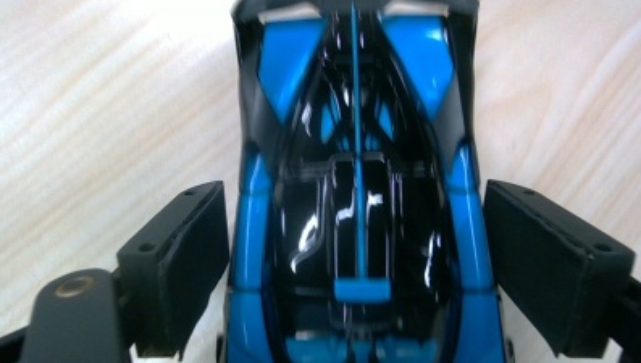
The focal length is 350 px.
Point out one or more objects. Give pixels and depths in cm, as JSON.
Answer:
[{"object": "car", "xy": [356, 204], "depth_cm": 7.8}]

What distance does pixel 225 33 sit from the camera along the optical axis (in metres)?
0.14

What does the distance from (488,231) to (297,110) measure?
0.06 meters

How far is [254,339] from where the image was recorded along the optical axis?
0.239 feet

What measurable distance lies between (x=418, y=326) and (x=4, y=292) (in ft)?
0.42

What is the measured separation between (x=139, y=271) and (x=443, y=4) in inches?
3.65

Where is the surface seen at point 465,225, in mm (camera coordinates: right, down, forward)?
(32, 10, 77)

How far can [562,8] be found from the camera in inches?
5.27

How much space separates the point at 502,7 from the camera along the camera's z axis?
136mm

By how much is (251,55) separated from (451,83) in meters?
0.05

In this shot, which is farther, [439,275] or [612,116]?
[612,116]

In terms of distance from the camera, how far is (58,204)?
119 millimetres

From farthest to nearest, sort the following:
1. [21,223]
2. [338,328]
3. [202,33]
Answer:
[202,33], [21,223], [338,328]

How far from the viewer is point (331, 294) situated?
0.248 ft

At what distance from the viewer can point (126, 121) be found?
0.13 m

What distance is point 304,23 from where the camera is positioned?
3.47 inches

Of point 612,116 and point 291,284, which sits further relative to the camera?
point 612,116

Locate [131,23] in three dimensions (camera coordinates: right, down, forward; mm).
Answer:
(-78, -65, 143)
